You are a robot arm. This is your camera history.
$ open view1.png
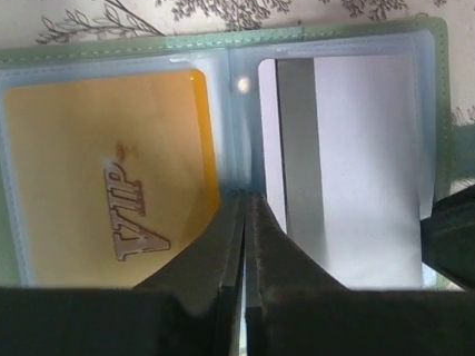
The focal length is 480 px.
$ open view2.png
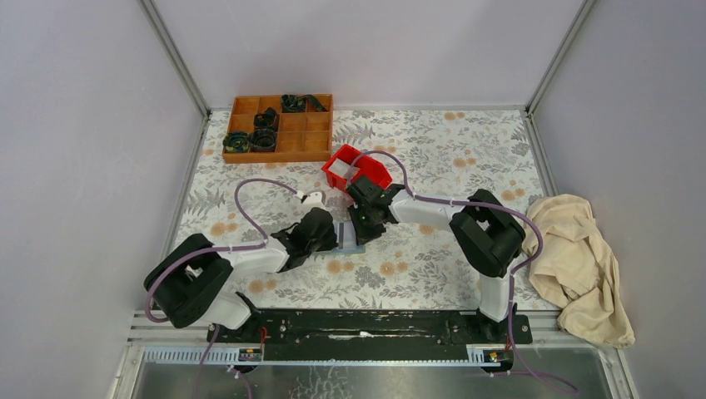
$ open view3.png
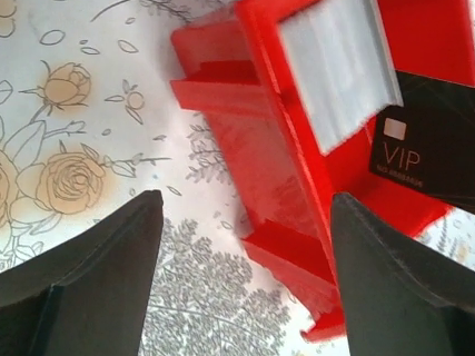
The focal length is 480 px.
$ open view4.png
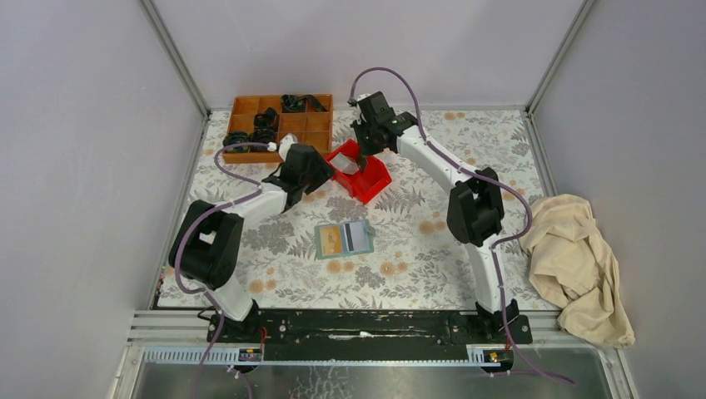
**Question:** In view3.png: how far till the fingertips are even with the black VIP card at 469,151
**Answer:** 4.2 cm.

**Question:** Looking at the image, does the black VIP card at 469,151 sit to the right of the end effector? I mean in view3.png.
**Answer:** Yep.

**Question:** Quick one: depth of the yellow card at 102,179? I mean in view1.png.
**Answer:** 13.9 cm.

